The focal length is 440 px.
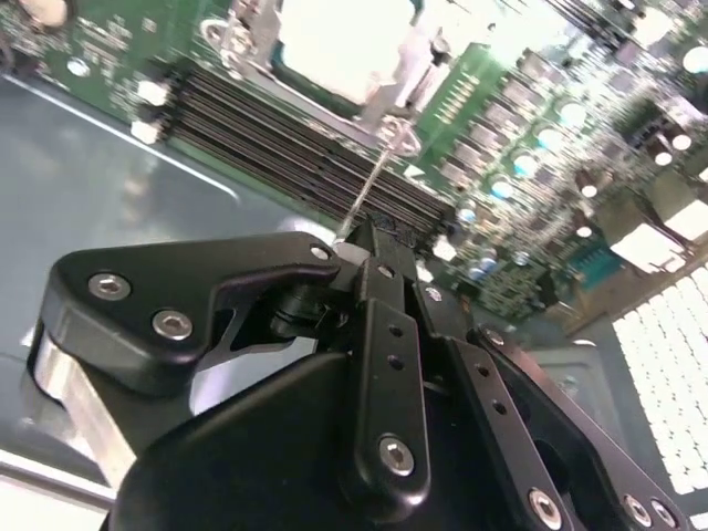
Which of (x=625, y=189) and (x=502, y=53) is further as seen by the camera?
(x=625, y=189)

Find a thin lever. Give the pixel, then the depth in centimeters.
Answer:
(374,177), 20.9 centimeters

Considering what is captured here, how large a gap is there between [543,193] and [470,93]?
0.194 feet

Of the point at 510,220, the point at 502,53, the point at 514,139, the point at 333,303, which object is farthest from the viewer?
the point at 510,220

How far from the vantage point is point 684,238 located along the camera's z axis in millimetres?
175

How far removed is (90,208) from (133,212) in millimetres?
16

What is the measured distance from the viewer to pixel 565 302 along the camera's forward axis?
0.213 m

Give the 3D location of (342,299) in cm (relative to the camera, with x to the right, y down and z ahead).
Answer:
(-0.2, 0.9, 11.3)

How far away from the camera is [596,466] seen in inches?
3.31

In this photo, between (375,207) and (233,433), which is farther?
(375,207)

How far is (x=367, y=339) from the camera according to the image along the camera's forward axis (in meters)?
0.085

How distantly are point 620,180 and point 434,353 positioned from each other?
0.144 m

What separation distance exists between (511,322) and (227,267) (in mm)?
211

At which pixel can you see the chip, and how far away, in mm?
(337, 44), 165 mm

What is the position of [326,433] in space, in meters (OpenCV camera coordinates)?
(-0.004, 0.027, 0.069)

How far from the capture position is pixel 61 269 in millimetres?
68

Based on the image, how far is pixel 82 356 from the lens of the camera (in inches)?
2.65

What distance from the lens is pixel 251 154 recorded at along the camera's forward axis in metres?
0.211

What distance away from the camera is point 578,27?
0.154 m
